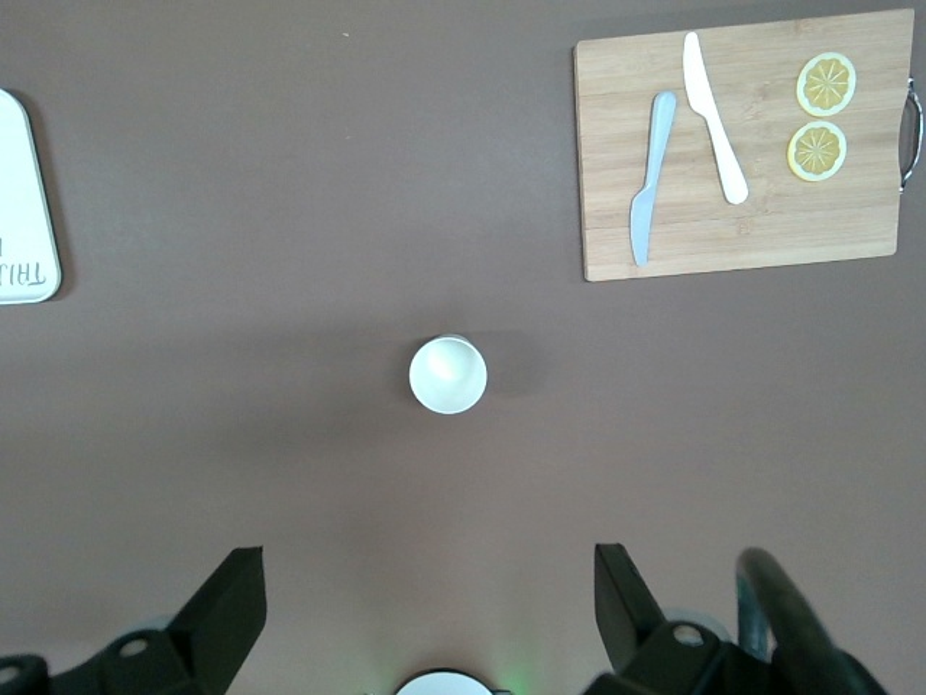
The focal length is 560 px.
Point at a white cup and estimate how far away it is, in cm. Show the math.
Location: (449, 377)
Edge pixels: (421, 348), (475, 402)
Apparent size = sqrt((475 - 421)^2 + (402 - 348)^2) = 76 px
Actual size ≈ 7.7 cm
Distance from the camera = focal length * actual size / apparent size = 560 * 7.7 / 76 = 56.7 cm
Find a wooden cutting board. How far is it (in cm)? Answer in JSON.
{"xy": [792, 220], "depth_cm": 58.8}
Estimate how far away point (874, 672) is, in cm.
70.8
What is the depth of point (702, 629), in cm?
10.4
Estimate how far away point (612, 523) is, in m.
0.669
